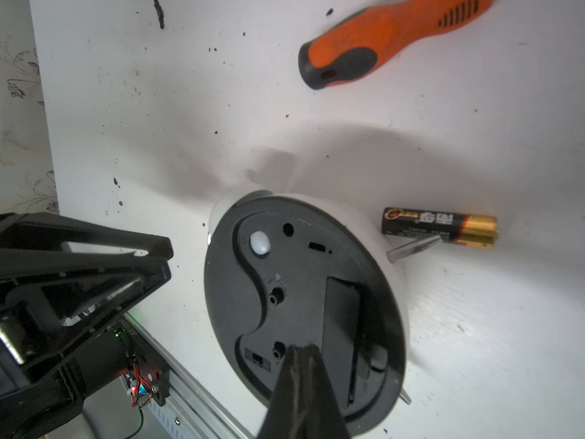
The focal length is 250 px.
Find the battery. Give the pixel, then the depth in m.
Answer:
(438, 228), 0.118 m

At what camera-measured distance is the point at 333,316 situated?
109 mm

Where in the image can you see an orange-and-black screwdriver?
(381,37)

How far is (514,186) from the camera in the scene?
0.353ft

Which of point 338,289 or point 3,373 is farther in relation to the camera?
point 3,373

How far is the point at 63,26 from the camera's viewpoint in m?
0.322

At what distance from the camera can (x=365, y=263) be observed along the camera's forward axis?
99mm

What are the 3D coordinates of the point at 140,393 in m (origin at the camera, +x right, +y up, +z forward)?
(-0.216, -0.230, 0.354)

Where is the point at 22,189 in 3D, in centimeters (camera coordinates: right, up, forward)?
(-49.4, 5.1, 45.9)

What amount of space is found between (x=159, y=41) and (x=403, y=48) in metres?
0.214

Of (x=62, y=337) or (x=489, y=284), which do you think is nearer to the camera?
(x=489, y=284)

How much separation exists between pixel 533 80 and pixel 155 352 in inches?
16.77

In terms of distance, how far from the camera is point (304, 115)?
0.157 metres

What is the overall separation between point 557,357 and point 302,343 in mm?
116

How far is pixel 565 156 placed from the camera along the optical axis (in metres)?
0.097

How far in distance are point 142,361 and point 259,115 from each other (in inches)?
13.95

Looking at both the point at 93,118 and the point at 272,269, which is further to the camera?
the point at 93,118

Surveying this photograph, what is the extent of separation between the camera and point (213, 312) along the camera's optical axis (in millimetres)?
155

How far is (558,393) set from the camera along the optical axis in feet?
0.367
